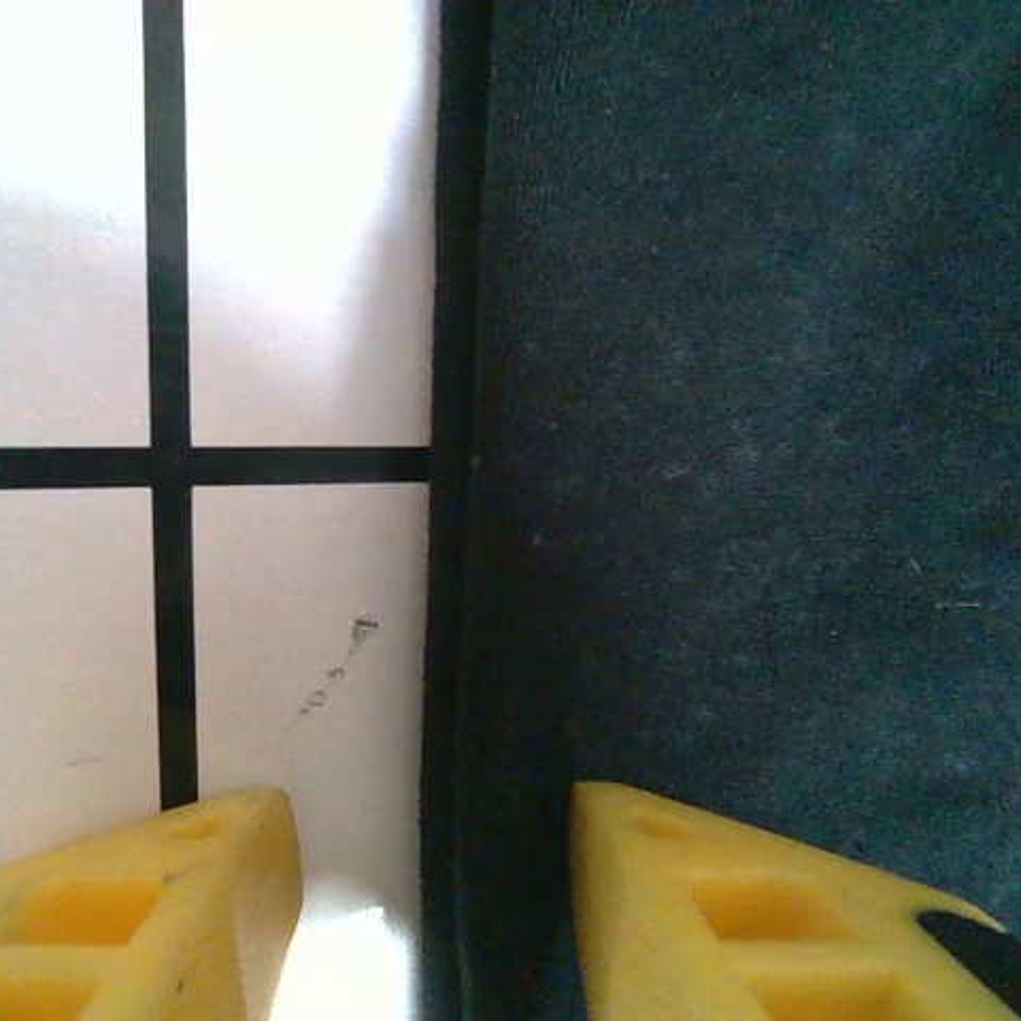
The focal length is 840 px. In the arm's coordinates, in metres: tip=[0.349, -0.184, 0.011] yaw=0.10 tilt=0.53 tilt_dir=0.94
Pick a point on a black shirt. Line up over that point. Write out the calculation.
Black shirt: at (779, 426)
Going straight down, the gripper lands at: (417, 813)
Gap right in the picture ≈ 0.045 m
Gap up in the picture ≈ 0.045 m
Picture right, in the arm's axes = (cos(yaw), sin(yaw)) = (cos(0.10), sin(0.10)) = (0.995, 0.100)
Picture up, in the arm's axes = (-sin(yaw), cos(yaw)) = (-0.100, 0.995)
Move = gap right · picture right + gap up · picture up = 0.045 · (0.995, 0.100) + 0.045 · (-0.100, 0.995) = (0.040, 0.049) m
Target = tip + move = (0.349, -0.184) + (0.040, 0.049) = (0.389, -0.135) m
Length of the move = √(0.040² + 0.049²) = 0.063 m
Lined up before the move (within 0.02 m)? 0.063 ≥ 0.02, so no
